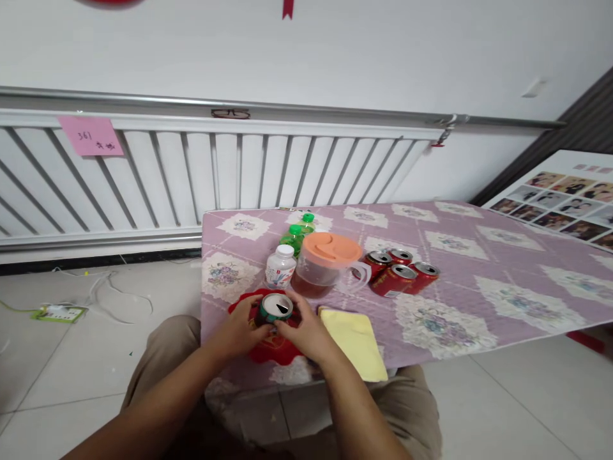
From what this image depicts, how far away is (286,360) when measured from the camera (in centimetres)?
35.9

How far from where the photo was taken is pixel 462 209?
4.523ft

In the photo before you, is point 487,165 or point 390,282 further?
point 487,165

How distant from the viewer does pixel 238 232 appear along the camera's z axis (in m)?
0.739

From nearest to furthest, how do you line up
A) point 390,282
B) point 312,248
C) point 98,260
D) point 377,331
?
point 312,248 → point 377,331 → point 390,282 → point 98,260

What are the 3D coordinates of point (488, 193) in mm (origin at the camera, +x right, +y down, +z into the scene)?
(1134, -313, 1668)

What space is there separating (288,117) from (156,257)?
3.826 ft

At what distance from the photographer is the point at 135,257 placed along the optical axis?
3.256ft

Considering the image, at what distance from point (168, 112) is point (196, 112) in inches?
3.41

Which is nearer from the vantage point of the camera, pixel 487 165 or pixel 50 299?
pixel 50 299

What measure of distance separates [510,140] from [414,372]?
1.951 m

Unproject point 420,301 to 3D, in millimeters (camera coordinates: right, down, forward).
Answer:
(287, 250, 628)

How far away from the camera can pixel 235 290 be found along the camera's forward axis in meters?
0.499

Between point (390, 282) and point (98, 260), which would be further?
point (98, 260)

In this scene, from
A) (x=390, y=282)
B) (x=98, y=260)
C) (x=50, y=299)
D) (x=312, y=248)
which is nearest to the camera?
(x=312, y=248)

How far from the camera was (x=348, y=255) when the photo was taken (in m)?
0.437

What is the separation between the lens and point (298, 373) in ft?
1.231

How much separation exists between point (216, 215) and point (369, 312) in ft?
2.315

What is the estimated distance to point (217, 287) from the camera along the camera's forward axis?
0.493 m

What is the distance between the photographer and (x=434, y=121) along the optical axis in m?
1.088

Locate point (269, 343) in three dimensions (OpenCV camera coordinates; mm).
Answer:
(-77, 310, 406)

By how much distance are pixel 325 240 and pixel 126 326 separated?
1.042 metres

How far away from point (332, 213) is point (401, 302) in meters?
0.576
